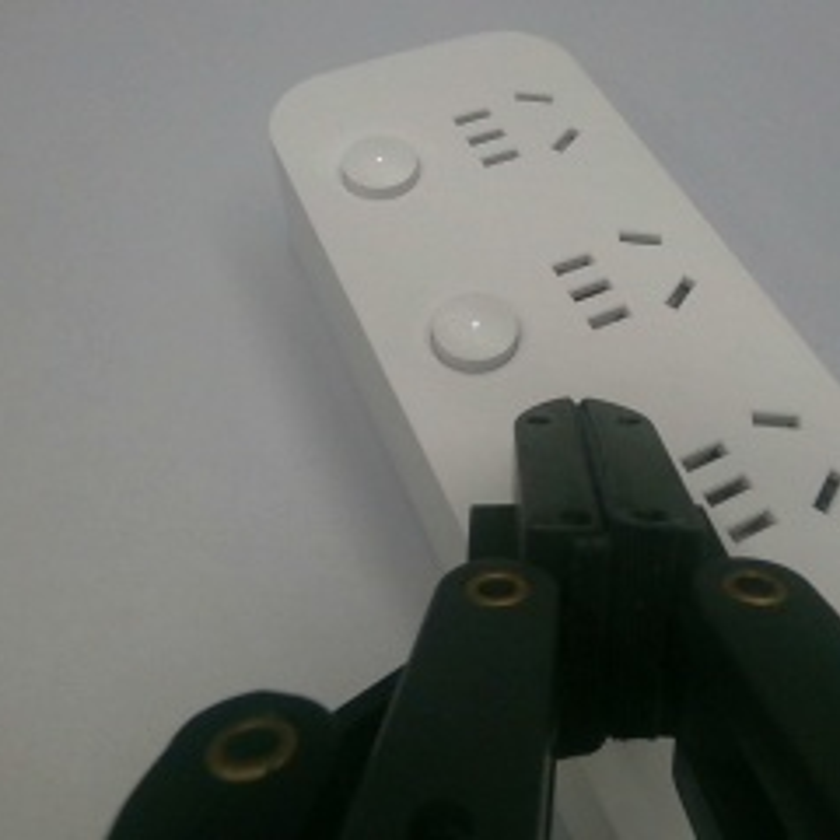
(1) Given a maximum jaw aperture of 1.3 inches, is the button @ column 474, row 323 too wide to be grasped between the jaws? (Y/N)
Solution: N
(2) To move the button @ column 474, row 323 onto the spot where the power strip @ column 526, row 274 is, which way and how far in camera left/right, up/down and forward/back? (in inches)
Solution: Right: 0.3 inches, up: 0.4 inches and forward: 0.3 inches
